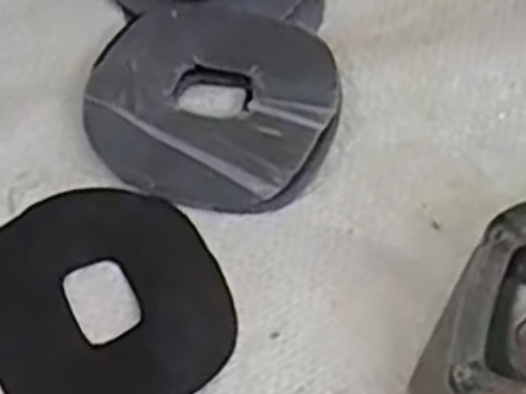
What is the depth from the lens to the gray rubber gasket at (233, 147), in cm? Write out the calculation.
Edges: (82, 105), (341, 105)
Physical size parallel to the image plane ≈ 9.1 cm
Apparent size = 341 - 82 = 259 px
Focal length ≈ 940 px
Depth = focal length · physical size / apparent size = 940 · 9.1 / 259 = 33.0 cm
